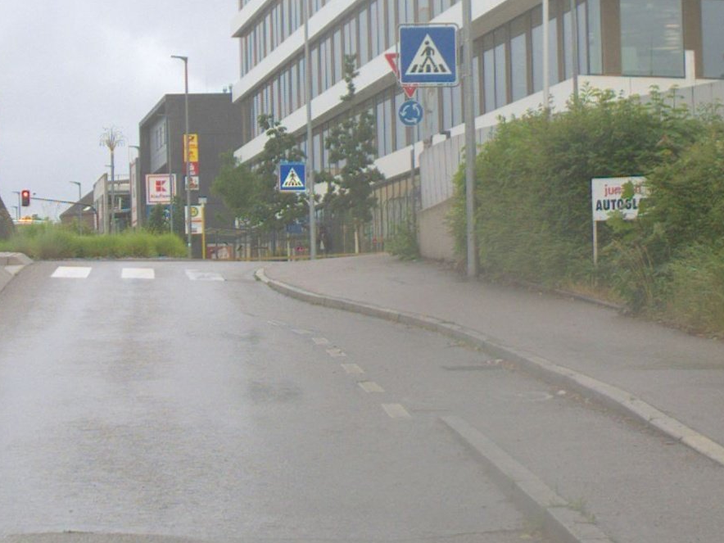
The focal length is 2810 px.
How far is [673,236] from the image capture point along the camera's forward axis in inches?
1022

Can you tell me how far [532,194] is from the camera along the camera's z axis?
3425 centimetres

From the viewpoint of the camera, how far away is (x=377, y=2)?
36787mm

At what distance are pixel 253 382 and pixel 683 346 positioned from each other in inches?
620

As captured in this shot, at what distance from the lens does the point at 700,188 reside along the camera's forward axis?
25.7 metres

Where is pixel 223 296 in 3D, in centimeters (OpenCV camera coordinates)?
(-180, 32, 3646)

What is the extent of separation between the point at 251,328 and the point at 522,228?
449cm

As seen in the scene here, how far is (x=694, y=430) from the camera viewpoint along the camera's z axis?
14871 mm

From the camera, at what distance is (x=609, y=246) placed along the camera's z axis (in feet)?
101

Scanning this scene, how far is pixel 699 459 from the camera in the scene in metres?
14.0

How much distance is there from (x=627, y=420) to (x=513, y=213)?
19.0 meters

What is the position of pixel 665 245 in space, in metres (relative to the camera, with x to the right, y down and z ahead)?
(2.76, -0.24, 25.80)

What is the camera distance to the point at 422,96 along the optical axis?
147 feet

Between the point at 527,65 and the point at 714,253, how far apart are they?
13555mm

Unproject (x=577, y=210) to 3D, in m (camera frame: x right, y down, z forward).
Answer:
(2.39, -0.67, 31.34)

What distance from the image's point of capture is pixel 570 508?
1196 centimetres
